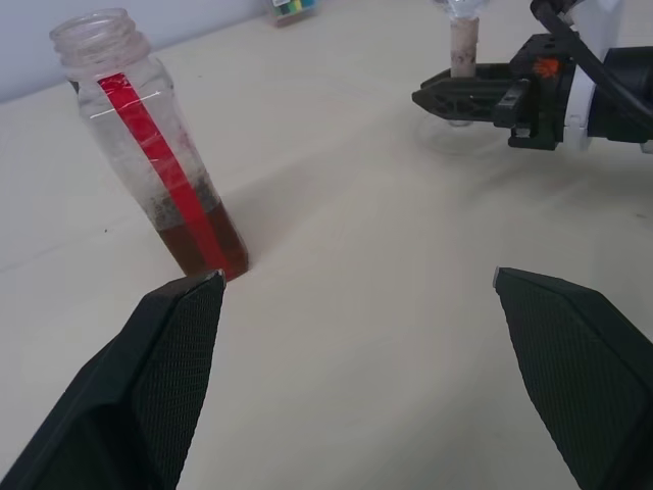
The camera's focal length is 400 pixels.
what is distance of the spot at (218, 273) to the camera The spot at (218, 273) sits 10 cm from the camera.
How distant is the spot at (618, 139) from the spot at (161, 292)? Between the spot at (161, 292) and the spot at (618, 139), the distance is 24 cm.
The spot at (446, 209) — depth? Relative to the camera, the spot at (446, 209) sits at a depth of 28 cm.
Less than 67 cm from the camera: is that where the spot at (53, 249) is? yes
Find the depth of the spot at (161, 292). The z-distance from the camera to the spot at (161, 292) is 8 cm.
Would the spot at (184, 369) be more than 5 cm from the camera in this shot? yes
